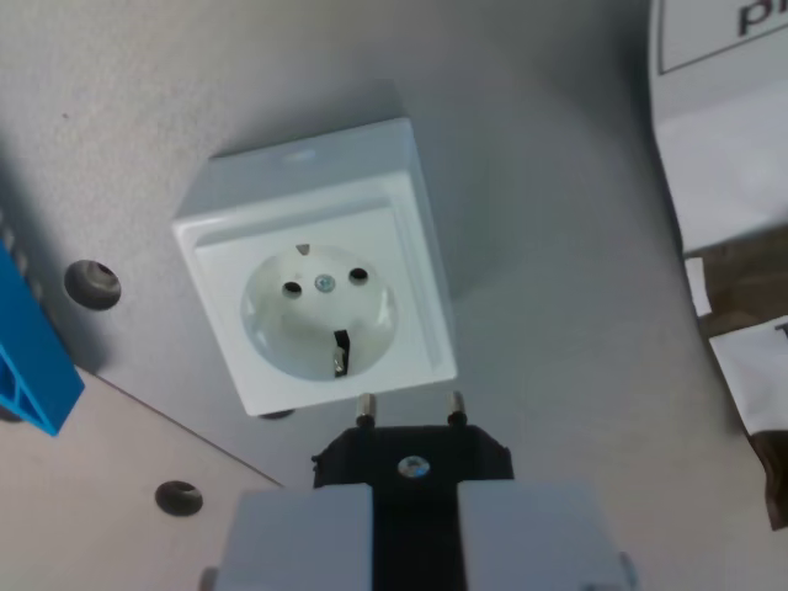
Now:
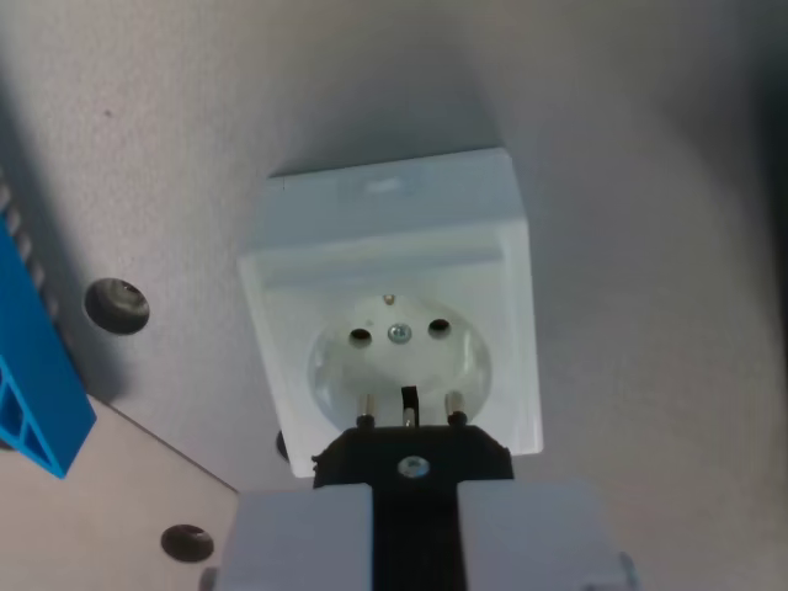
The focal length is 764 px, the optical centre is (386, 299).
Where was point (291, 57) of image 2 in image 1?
[214, 53]
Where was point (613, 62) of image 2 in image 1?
[492, 33]
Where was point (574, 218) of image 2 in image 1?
[479, 175]
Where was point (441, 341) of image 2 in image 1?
[361, 288]
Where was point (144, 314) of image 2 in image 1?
[118, 291]
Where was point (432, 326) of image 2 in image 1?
[352, 275]
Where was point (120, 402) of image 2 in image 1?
[104, 371]
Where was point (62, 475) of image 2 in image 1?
[54, 433]
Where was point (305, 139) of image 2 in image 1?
[236, 124]
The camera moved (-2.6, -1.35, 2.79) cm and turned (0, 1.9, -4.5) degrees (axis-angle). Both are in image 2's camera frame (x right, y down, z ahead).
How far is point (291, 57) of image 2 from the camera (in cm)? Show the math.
Match in image 1: (214, 53)
Lens distortion: small
Corrected for the turn = (214, 53) rotated by (0, -1.9, 4.5) degrees = (207, 37)
Shift in x = 207 - 291 = -84 px
Pixels from centre = 207 - 386 = -179 px
Depth = (focal length · move right - pixels from centre · move ahead) / shift = (764 · (-2.6) - (-179) · 2.79) / (-84) = (-1986.4 - (-499.41)) / (-84) = -1486.99 / (-84) = 17.7 cm
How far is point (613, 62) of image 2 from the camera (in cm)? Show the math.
Match in image 1: (492, 33)
Lens distortion: small
Corrected for the turn = (492, 33) rotated by (0, -1.9, 4.5) degrees = (487, 42)
Shift in x = 487 - 613 = -126 px
Pixels from centre = 487 - 386 = 101 px
Depth = (focal length · move right - pixels from centre · move ahead) / shift = (764 · (-2.6) - 101 · 2.79) / (-126) = (-1986.4 - 281.79) / (-126) = -2268.19 / (-126) = 18.0 cm
